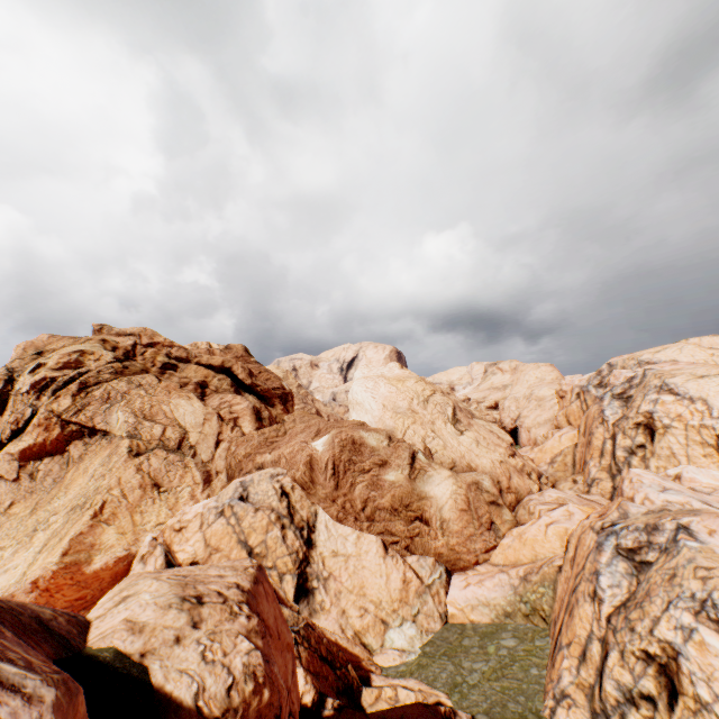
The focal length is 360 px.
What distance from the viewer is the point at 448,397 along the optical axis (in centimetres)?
4072

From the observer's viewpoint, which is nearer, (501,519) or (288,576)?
(288,576)

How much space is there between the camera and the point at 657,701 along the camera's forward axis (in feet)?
38.3

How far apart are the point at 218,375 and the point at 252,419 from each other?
776 centimetres

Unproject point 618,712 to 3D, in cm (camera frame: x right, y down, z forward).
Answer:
(903, 1232, 1254)

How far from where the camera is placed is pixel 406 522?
2773cm

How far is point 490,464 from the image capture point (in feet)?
113

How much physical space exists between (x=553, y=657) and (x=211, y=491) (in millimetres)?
27301

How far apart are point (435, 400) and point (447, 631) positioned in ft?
66.8

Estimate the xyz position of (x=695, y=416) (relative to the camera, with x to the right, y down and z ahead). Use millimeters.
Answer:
(26981, 4549, 28828)

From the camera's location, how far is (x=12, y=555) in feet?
83.0

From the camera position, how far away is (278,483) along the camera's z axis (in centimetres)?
2811

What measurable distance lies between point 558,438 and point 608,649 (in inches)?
1800

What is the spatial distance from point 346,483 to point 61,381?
91.1 feet

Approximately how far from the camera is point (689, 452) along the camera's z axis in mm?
28531

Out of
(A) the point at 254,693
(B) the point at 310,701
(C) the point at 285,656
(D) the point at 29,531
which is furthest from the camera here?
(D) the point at 29,531

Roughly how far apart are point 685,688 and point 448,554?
1766 cm

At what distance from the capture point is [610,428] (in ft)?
117

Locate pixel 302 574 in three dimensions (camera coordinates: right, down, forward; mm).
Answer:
(-3859, 14634, 24453)

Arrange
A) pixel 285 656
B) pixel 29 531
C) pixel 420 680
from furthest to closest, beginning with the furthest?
pixel 29 531 > pixel 420 680 > pixel 285 656

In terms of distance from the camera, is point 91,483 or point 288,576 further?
point 91,483

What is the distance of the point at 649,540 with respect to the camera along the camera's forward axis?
15.1 metres

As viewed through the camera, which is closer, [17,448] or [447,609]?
[447,609]
